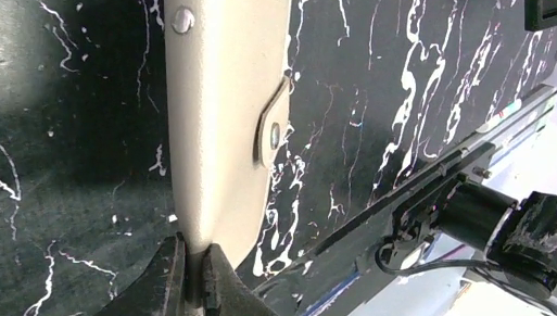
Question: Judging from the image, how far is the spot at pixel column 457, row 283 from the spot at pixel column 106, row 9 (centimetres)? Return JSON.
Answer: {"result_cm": 80.6}

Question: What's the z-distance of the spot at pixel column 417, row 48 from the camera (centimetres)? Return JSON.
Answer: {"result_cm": 34.6}

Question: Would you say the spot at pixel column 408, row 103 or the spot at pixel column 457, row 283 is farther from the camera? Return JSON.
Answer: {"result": "spot at pixel column 457, row 283"}

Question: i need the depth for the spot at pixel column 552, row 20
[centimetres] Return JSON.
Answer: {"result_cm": 40.5}

